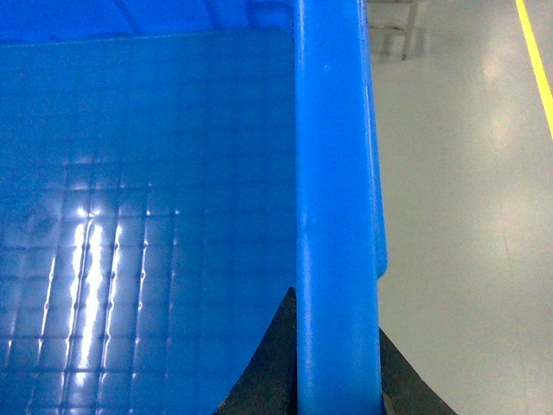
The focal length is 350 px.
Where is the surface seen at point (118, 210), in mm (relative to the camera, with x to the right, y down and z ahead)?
(-117, -3, 249)

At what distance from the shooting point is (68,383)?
0.22m

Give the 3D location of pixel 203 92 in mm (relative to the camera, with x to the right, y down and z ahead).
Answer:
(-59, -93, 263)

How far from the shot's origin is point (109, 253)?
0.796 ft

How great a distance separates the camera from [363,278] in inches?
2.68

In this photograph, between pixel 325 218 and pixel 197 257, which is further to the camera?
pixel 197 257

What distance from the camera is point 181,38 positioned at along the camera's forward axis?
0.27 metres

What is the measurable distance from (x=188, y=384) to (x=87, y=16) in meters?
0.28

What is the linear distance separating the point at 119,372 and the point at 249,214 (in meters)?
0.13

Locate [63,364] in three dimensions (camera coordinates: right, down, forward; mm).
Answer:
(-144, 100, 228)

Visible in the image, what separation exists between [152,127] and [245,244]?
0.381 feet

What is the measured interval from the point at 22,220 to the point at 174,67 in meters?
0.16

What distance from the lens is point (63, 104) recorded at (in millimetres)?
271

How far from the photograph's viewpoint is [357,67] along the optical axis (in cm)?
7.7

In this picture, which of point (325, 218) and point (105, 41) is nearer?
point (325, 218)

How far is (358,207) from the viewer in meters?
0.07

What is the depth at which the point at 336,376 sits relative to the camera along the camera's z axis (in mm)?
64

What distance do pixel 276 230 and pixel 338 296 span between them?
16.8cm

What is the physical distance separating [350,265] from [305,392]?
25mm

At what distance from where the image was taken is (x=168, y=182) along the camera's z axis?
25.0cm

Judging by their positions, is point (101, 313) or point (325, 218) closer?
point (325, 218)
